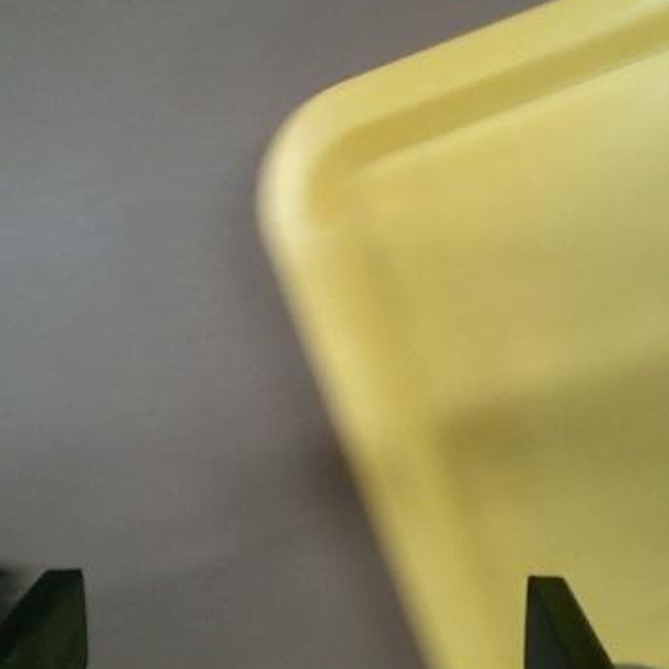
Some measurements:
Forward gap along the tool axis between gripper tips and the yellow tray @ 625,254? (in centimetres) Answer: 10.8
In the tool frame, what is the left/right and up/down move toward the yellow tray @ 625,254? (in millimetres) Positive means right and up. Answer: +105, +70
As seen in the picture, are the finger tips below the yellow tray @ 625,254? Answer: yes
